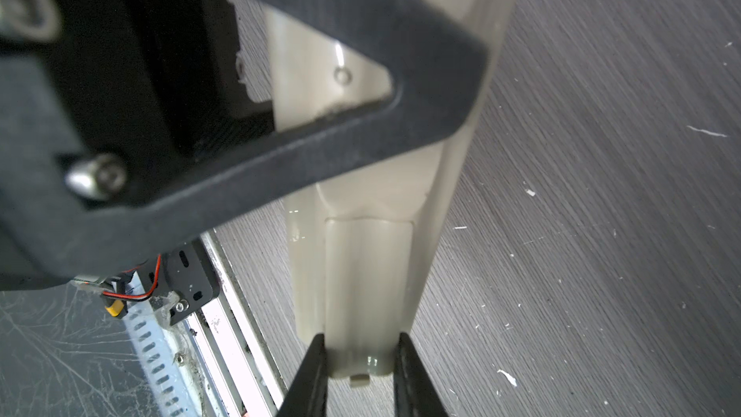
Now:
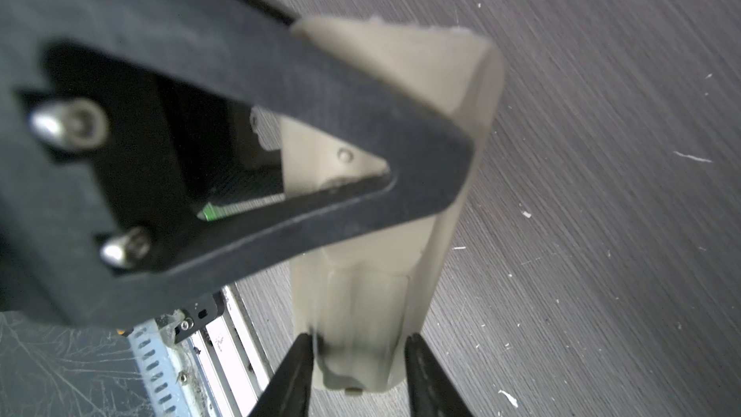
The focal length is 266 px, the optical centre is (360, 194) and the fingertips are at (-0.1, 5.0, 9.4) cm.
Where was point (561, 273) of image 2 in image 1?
[565, 253]
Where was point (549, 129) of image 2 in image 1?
[556, 102]
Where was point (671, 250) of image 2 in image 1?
[679, 228]
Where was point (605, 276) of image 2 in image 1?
[610, 255]
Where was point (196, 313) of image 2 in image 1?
[191, 295]
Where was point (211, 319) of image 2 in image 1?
[206, 301]
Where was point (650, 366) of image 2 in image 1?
[652, 345]
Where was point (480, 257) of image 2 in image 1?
[481, 237]
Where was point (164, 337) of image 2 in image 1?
[159, 319]
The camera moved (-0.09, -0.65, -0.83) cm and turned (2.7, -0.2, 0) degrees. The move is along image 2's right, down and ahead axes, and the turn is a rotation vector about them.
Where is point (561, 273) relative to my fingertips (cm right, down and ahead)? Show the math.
Match in image 1: (565, 253)
Lens distortion: small
Without the rotation = (565, 253) rotated by (-2.7, 0.2, 0) degrees = (569, 266)
Shift in x = 569 - 561 = 8 px, too small to triangulate
Estimated depth ~ 20.5 cm
Right of the camera ~ 15.6 cm
Down from the camera ~ 5.7 cm
From the fingertips = (right, down, depth) - fingertips = (15.6, 5.7, 20.5) - (-0.1, 5.0, 9.4) = (15.7, 0.7, 11.1) cm
Between the fingers? no
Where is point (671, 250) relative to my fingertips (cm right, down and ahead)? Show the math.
Match in image 1: (679, 228)
Lens distortion: small
Without the rotation = (679, 228) rotated by (-2.7, 0.2, 0) degrees = (684, 241)
Shift in x = 684 - 671 = 13 px
Pixels from centre = 684 - 360 = 324 px
Depth = (focal length * move right - pixels from centre * move ahead) / shift = (266 * (-0.09) - 324 * (-0.83)) / 13 = (-23.94 - (-268.92)) / 13 = 244.98 / 13 = 18.8 cm
Right of the camera ~ 22.1 cm
Down from the camera ~ 3.7 cm
From the fingertips = (right, down, depth) - fingertips = (22.1, 3.7, 18.8) - (-0.1, 5.0, 9.4) = (22.2, -1.3, 9.4) cm
Between the fingers? no
